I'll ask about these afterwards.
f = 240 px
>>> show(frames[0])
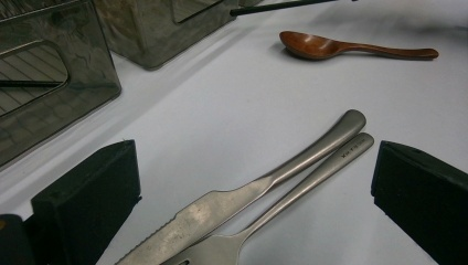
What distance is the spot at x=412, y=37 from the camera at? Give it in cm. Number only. 29.6
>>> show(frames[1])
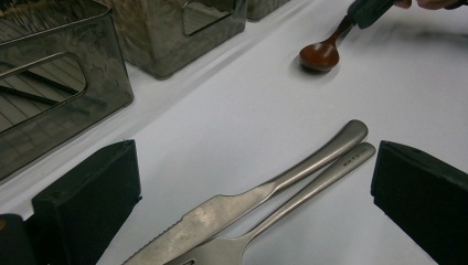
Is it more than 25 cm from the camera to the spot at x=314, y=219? no
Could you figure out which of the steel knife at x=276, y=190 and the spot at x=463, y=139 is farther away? spot at x=463, y=139
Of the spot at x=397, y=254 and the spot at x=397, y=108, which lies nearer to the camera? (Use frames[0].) spot at x=397, y=254
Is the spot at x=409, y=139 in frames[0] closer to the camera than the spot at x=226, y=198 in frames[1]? no
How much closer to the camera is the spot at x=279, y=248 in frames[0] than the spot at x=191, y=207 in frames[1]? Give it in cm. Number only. 2.0
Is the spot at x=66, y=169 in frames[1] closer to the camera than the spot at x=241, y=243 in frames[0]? no
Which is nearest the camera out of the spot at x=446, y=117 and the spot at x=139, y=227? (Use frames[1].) spot at x=139, y=227
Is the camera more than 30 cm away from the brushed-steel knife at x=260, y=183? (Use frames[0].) no
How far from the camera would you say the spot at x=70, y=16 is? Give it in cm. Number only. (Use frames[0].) 14.4
